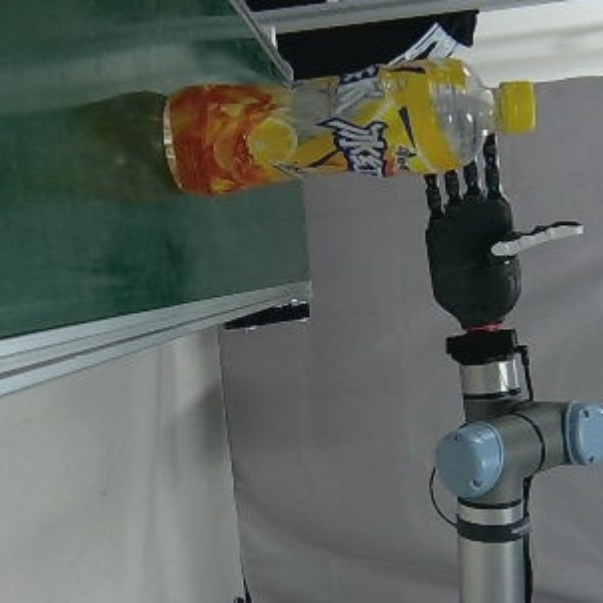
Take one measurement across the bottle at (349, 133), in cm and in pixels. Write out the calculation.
True span ≈ 5.5 cm
Opposite edges: (345, 77), (353, 170)
Span in the image = √((353 − 345)² + (170 − 77)²) = 93 px
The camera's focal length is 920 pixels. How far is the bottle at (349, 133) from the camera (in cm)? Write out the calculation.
Distance from the camera = focal length × true span ÷ span in the image = 920 × 5.5 ÷ 93 = 54.4 cm
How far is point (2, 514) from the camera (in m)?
0.73
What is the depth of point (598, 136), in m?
1.40
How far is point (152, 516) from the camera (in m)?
1.11
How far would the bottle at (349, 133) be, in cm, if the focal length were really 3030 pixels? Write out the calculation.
Distance from the camera = focal length × true span ÷ span in the image = 3030 × 5.5 ÷ 93 = 179.2 cm
